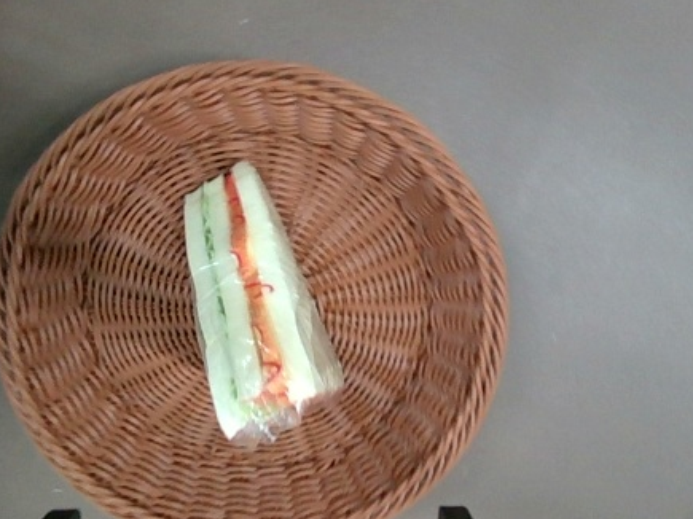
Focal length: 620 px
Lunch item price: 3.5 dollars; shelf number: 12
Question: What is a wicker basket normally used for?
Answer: It is normally used for holding or carrying things such as food or household items.

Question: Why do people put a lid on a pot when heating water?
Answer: A lid keeps the heat in so the water boils faster.

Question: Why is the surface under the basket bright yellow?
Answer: It isn't yellow; it's grey.

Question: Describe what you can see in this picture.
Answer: A sandwich in clear wrapping lies in a round brown woven basket on a plain grey surface.

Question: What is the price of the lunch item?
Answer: The lunch item costs 3.5 dollars.

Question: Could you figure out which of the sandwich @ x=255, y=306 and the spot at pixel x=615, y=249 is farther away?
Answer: The spot at pixel x=615, y=249

